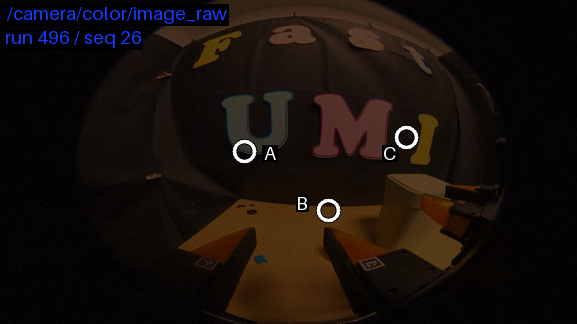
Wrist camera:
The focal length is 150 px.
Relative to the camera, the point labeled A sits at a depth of 65 cm.
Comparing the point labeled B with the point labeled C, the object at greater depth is the point labeled B.
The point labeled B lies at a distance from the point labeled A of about 54 cm.
